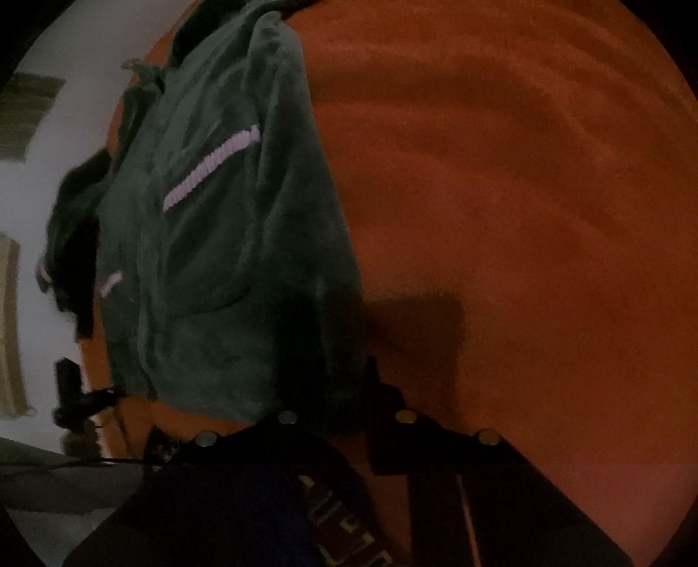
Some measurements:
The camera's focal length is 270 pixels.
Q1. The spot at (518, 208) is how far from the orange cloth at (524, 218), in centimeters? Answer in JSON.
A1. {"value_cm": 0.5}

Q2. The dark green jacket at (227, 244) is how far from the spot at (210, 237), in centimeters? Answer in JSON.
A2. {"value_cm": 1.7}

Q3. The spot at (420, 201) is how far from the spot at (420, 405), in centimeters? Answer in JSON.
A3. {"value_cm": 8.4}

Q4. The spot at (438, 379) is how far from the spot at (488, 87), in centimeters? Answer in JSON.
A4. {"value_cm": 13.6}

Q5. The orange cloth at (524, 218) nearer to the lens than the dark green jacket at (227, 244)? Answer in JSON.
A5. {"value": true}

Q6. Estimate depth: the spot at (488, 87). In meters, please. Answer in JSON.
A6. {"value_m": 0.087}

